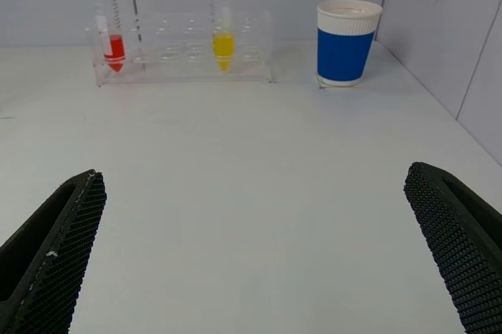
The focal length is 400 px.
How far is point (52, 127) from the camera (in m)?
0.46
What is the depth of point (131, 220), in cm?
32.7
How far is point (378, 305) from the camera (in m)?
0.26
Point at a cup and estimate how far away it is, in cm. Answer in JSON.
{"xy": [348, 16], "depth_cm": 46.0}
